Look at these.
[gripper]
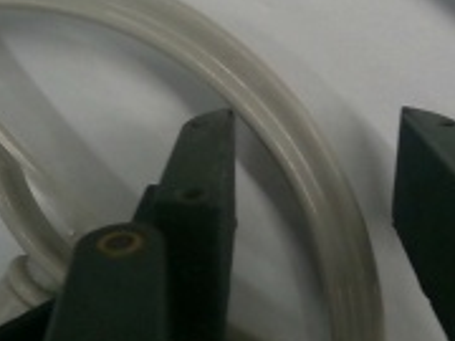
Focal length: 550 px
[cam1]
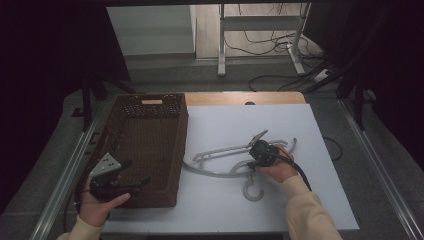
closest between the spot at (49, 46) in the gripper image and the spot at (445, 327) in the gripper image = spot at (445, 327) in the gripper image
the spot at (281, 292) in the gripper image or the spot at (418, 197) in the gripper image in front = spot at (418, 197) in the gripper image
